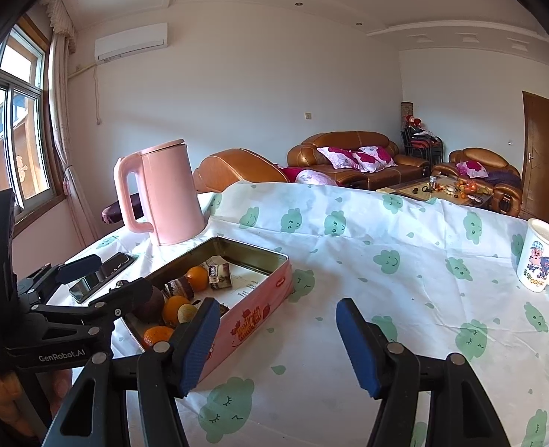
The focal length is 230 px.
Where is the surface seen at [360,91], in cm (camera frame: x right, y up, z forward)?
(138.7, 218.8, 309.3)

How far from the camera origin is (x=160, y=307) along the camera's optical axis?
0.783 ft

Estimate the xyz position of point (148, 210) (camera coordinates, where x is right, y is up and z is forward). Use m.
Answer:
(-0.266, 0.033, 0.431)

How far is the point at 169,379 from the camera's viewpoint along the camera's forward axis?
57 millimetres

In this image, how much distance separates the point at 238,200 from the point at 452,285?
0.467 meters

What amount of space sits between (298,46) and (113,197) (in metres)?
2.965

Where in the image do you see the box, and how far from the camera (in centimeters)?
(252,321), 22.7 centimeters

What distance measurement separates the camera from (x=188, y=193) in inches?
18.33

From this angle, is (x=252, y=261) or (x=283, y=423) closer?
(x=283, y=423)

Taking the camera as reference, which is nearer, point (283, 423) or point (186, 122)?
point (283, 423)

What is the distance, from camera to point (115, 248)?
1.427 feet

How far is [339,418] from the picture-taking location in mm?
128

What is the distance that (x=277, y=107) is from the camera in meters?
2.584

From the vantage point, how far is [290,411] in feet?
0.460

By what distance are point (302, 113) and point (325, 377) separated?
3069 millimetres

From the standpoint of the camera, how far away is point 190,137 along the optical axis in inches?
87.44

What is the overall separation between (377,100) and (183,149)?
13.232 ft

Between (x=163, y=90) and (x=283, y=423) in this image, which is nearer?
(x=283, y=423)
